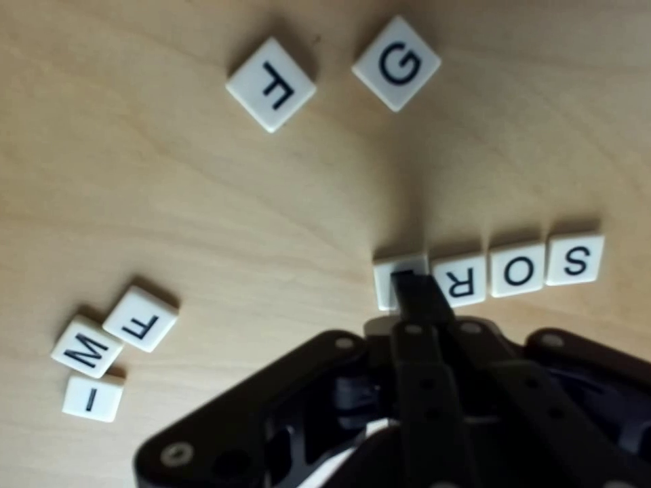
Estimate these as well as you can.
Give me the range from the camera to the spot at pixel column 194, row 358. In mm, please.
Looks like 180 millimeters.

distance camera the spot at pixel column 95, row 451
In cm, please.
The spot at pixel column 95, row 451 sits about 19.5 centimeters away.

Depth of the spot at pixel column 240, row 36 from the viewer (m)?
Estimated at 0.136 meters.

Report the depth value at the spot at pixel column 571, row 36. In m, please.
Depth: 0.145 meters.

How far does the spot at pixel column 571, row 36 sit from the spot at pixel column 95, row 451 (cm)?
Roughly 22.1 centimeters.

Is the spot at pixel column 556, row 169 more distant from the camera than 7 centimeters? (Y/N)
Y

